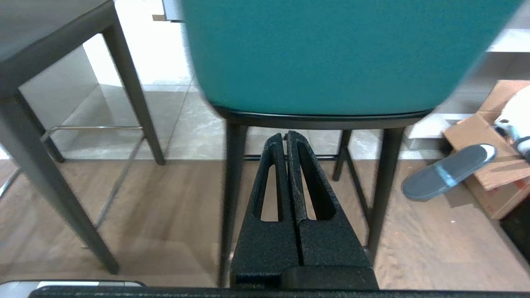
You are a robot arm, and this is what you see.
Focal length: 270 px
To push the grey slipper off the nearer of the photo's left and right edges, which side of it do I poke, left or right?
Options: left | right
left
Pushing it toward the image centre, which direction does the grey slipper go: right or left?
Options: right | left
left
